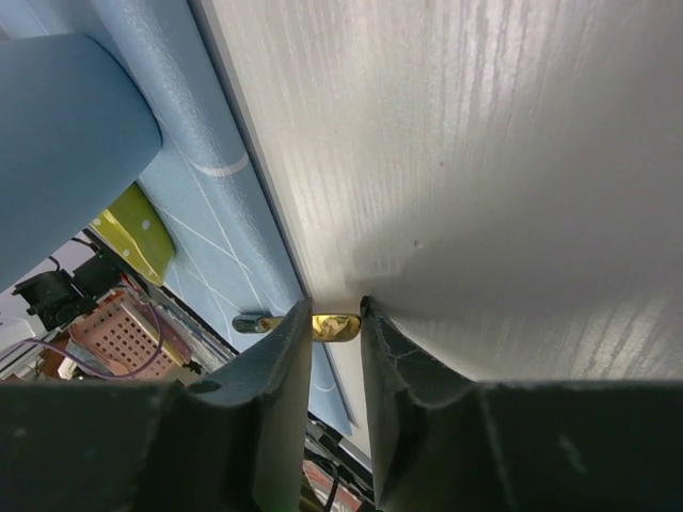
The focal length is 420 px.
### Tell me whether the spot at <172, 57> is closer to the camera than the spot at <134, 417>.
nope

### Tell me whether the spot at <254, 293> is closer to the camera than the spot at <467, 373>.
nope

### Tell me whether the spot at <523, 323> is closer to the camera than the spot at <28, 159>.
yep

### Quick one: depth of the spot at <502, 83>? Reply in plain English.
Somewhere near 6 centimeters.

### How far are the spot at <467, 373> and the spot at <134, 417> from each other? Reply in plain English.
12 centimeters

